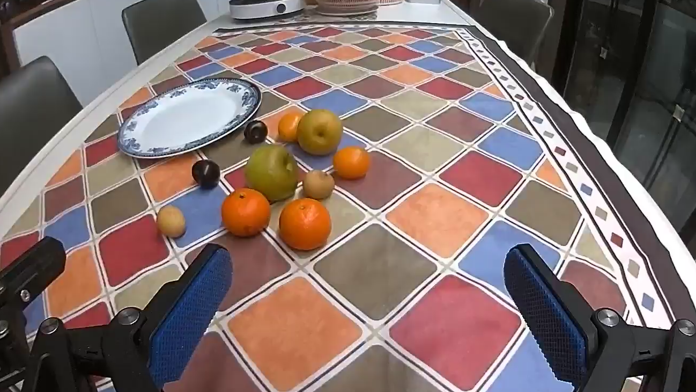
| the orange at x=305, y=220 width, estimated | 4.0 centimeters. |
